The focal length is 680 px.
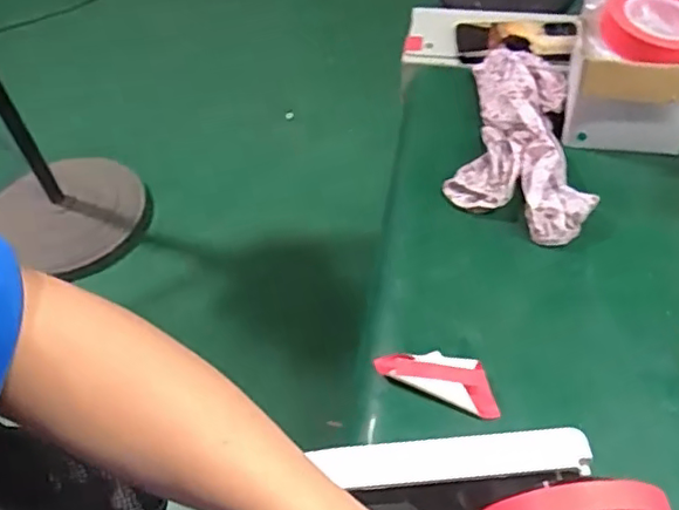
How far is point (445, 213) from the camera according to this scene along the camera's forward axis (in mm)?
726

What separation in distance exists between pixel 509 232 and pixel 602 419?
215mm

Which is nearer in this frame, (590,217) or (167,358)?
(167,358)

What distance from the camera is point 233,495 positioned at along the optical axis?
28.6 cm

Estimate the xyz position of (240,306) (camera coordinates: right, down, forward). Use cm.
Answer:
(-21.5, 11.3, 149.9)

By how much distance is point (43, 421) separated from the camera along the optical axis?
0.929 ft

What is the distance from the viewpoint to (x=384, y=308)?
640mm

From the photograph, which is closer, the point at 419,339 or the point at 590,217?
the point at 419,339

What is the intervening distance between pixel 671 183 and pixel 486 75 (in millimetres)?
247

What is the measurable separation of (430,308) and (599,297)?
16.3cm

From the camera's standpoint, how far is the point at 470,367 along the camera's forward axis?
0.578 metres

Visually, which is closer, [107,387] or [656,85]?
[107,387]

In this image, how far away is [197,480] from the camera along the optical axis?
0.940 feet

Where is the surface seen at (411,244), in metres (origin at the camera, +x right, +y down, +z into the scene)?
(0.075, -0.011, 0.707)

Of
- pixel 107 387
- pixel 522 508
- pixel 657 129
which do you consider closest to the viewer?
pixel 107 387

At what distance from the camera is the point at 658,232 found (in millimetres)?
688

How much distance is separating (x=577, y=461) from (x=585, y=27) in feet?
1.668

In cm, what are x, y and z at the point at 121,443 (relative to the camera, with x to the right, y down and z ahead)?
(-8.9, 7.7, 28.3)

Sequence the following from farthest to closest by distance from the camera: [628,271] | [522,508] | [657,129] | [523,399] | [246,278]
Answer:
[246,278] > [657,129] > [628,271] > [523,399] > [522,508]

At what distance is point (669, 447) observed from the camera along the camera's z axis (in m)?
0.545

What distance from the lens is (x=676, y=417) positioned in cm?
55.9

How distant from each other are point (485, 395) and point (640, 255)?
9.23 inches

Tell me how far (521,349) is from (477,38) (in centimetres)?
50.1
